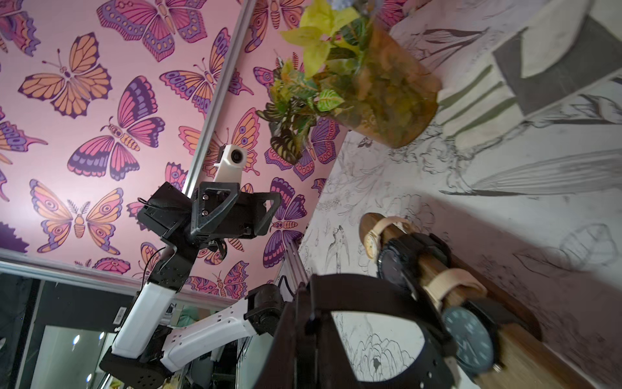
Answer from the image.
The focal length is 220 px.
nearest to cam (the spot at <315, 246>|the spot at <290, 267>) - The spot at <315, 246>
closer: the spot at <545, 218> or the spot at <271, 76> - The spot at <545, 218>
farther from lens, the spot at <507, 247> or the spot at <155, 132> - The spot at <155, 132>
